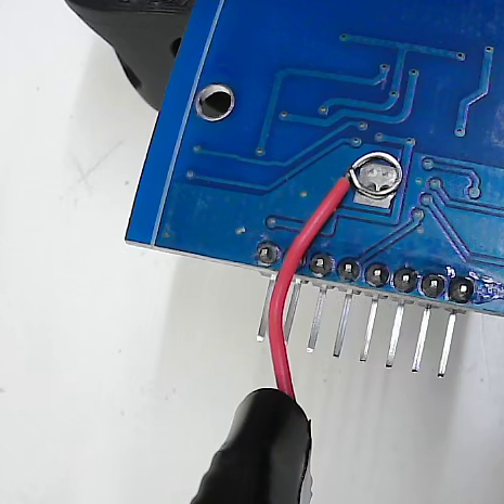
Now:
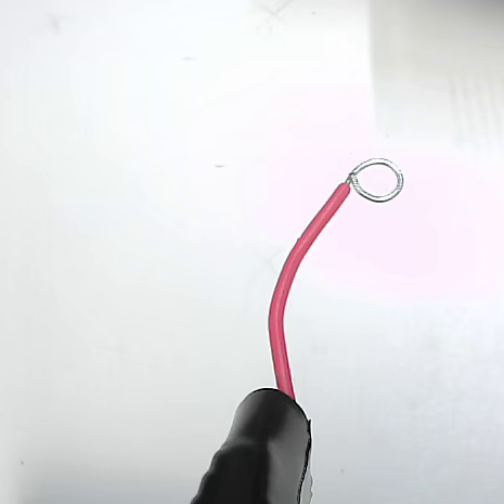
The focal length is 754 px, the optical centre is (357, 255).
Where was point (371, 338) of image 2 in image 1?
out of view
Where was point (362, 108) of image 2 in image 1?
[145, 349]
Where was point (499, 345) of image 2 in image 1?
out of view
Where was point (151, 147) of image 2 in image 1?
out of view
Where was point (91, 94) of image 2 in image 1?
out of view
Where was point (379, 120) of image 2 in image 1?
[160, 370]
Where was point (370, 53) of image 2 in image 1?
[170, 261]
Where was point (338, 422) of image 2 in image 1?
out of view
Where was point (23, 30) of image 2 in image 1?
out of view
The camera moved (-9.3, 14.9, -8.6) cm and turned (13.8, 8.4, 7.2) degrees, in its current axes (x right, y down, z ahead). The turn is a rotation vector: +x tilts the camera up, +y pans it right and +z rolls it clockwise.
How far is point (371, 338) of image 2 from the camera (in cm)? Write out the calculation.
Match in image 1: out of view, so can't triangulate
Depth by eye: about 24.8 cm
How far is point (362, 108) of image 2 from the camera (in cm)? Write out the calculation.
Match in image 1: (145, 349)
Lens distortion: too large to triangulate
Depth by eye: about 28.7 cm
